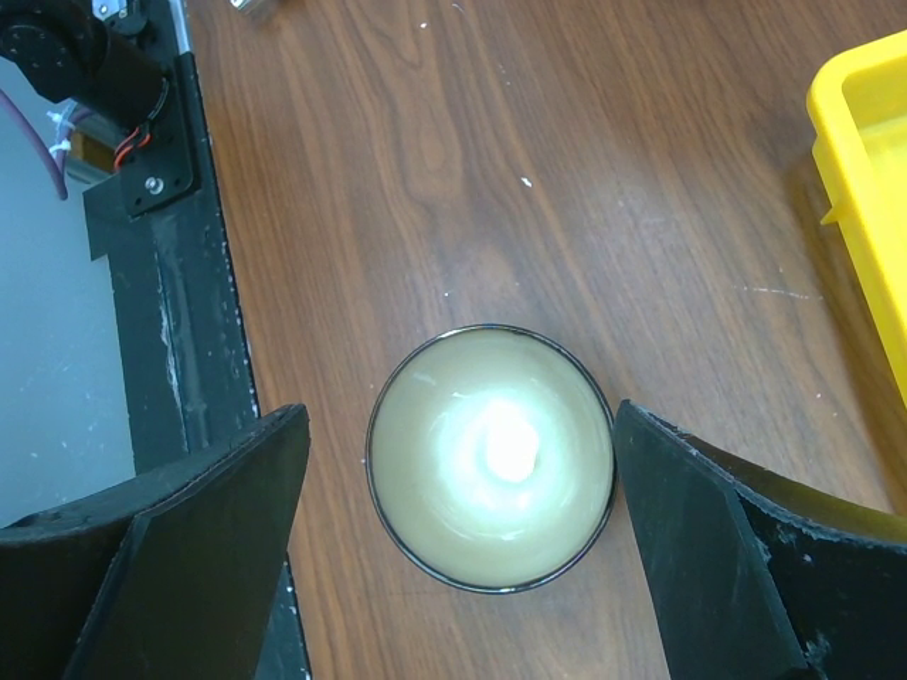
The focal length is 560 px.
Q1. How long is a straight line from the fingertips to the yellow tray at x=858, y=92?
A1. 0.265 meters

